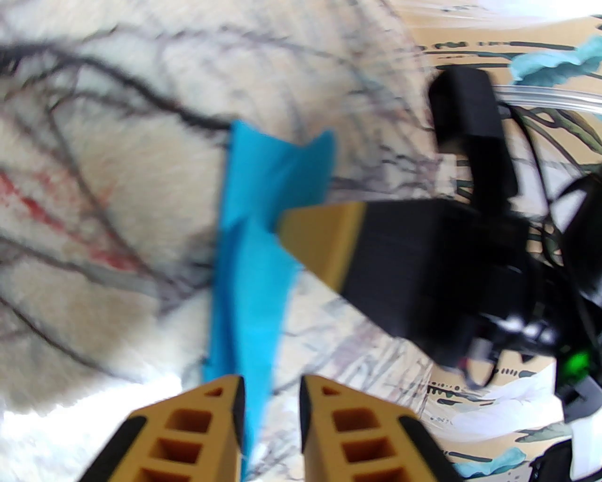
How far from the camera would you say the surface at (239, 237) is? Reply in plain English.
About 128 millimetres.
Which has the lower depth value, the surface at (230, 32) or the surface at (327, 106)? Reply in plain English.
the surface at (230, 32)
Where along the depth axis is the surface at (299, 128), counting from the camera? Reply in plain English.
157 millimetres, roughly.
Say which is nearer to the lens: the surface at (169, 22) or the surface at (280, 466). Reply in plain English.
The surface at (169, 22) is nearer the lens.
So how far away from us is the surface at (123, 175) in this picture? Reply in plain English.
It's about 92 millimetres away.
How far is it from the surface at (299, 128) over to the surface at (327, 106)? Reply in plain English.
Straight line: 35 millimetres.
